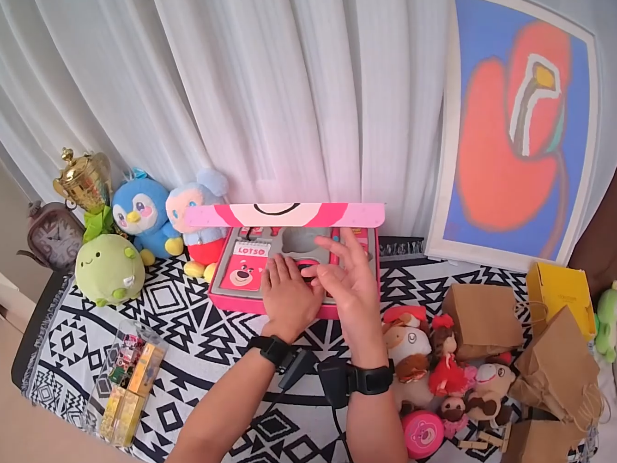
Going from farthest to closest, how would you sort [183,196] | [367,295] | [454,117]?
[183,196] → [454,117] → [367,295]

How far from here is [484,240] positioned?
52.4cm

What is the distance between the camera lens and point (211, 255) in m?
0.578

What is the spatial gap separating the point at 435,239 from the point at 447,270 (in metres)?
0.072

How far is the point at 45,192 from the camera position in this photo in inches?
22.38

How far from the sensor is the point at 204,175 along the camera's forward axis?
524mm

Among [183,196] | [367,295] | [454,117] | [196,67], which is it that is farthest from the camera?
[183,196]

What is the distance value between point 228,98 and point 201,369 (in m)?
0.491

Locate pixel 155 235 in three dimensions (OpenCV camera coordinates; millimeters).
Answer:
(-352, 4, 588)

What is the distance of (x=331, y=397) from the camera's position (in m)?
0.321

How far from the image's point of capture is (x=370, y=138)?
46.0cm

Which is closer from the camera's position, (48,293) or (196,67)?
(196,67)

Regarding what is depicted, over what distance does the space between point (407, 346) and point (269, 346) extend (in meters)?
0.208

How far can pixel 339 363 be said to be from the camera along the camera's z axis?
1.034 feet

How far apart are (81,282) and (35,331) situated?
13.30 inches

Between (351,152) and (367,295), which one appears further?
(351,152)

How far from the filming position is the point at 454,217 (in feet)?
1.714

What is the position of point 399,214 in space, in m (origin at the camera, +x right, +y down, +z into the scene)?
(0.194, -0.037, 0.581)

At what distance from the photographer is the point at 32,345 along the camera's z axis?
1.545 feet

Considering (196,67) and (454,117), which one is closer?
(196,67)

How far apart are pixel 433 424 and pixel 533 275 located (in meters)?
0.376

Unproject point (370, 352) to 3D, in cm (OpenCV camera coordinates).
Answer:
(7.6, 14.1, 30.8)

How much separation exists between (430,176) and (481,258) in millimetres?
217
